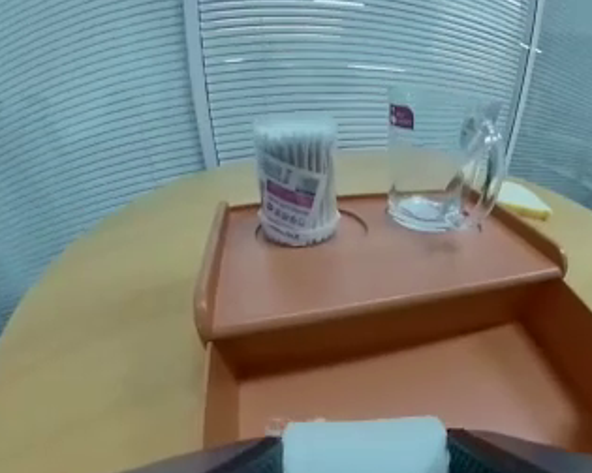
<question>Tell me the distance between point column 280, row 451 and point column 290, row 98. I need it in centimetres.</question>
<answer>about 83.7 centimeters</answer>
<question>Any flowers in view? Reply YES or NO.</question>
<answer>NO</answer>
